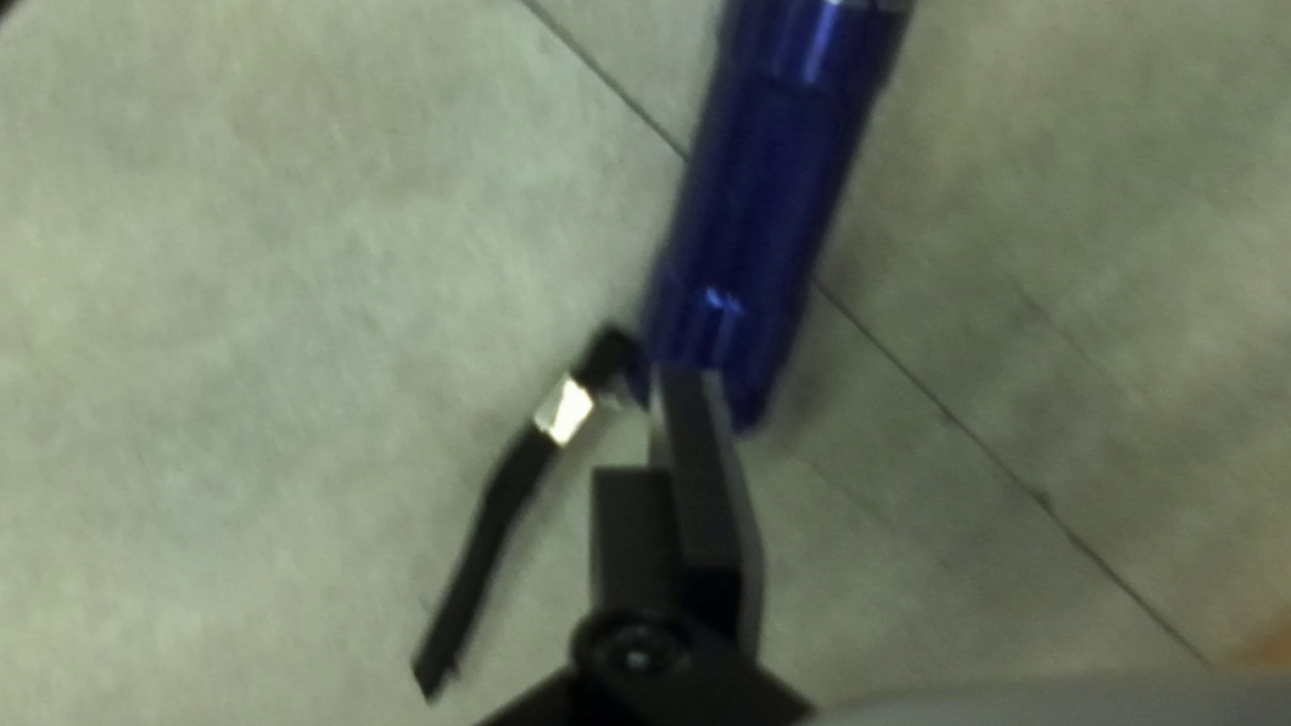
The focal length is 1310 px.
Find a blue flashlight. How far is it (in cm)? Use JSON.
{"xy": [789, 132], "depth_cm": 18.0}
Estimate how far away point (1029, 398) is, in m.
0.254
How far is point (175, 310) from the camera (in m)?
0.193
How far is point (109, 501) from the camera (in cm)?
20.9
